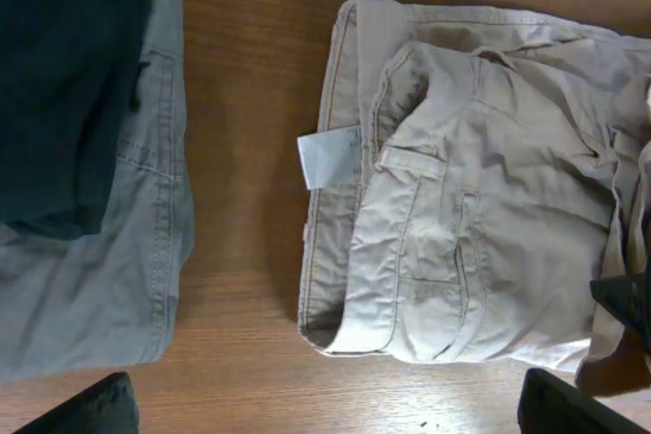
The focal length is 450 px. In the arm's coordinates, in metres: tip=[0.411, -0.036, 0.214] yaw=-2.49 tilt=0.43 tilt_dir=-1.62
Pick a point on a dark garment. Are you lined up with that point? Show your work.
Dark garment: pixel (13, 53)
Where the gripper would land: (238, 242)
Gap right in the picture ≈ -0.098 m
Gap up in the picture ≈ 0.096 m
Picture right, in the arm's axes = (cos(yaw), sin(yaw)) = (cos(-2.49), sin(-2.49)) = (-0.795, -0.606)
Picture up, in the arm's axes = (-sin(yaw), cos(yaw)) = (0.606, -0.795)
Move = gap right × picture right + gap up × picture up = -0.098 × (-0.795, -0.606) + 0.096 × (0.606, -0.795) = (0.136, -0.017) m
Target = tip + move = (0.411, -0.036) + (0.136, -0.017) = (0.547, -0.053) m
Distance to move = √(0.136² + (-0.017)²) = 0.137 m
Lined up (within 0.02 m)? 0.137 ≥ 0.02, so no
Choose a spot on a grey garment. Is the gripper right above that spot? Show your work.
Grey garment: pixel (16, 306)
Where the gripper would land: (238, 242)
Gap right in the picture ≈ -0.113 m
Gap up in the picture ≈ -0.019 m
Picture right, in the arm's axes = (cos(yaw), sin(yaw)) = (cos(-2.49), sin(-2.49)) = (-0.795, -0.606)
Picture up, in the arm's axes = (-sin(yaw), cos(yaw)) = (0.606, -0.795)
Move = gap right × picture right + gap up × picture up = -0.113 × (-0.795, -0.606) + (-0.019) × (0.606, -0.795) = (0.078, 0.084) m
Target = tip + move = (0.411, -0.036) + (0.078, 0.084) = (0.489, 0.048) m
Distance to move = √(0.078² + 0.084²) = 0.115 m
Lined up (within 0.02 m)? 0.115 ≥ 0.02, so no
